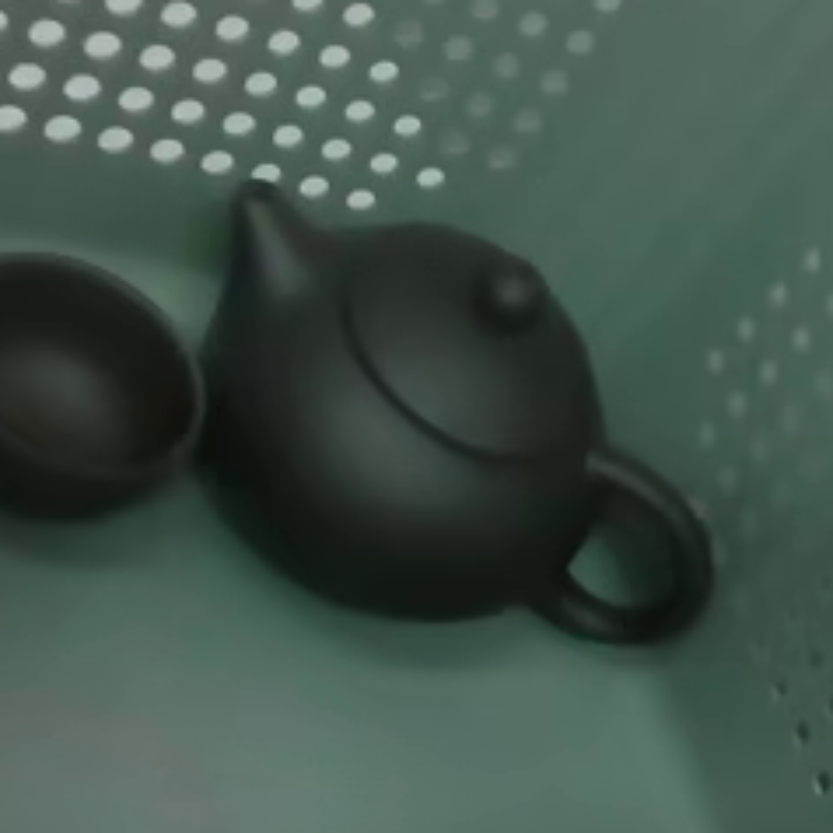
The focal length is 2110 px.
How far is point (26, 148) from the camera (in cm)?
37.5
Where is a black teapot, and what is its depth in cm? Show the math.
Position in the image: (411, 456)
Edge pixels: (207, 369), (669, 485)
Size in pixels = √((669 − 207)² + (485 − 369)²) = 476 px
Real size ≈ 8.7 cm
Distance = focal length × real size ÷ size in pixels = 2110 × 8.7 ÷ 476 = 38.6 cm
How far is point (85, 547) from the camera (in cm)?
36.2
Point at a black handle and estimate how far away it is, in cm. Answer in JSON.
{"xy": [628, 484], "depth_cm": 38.8}
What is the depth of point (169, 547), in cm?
37.1
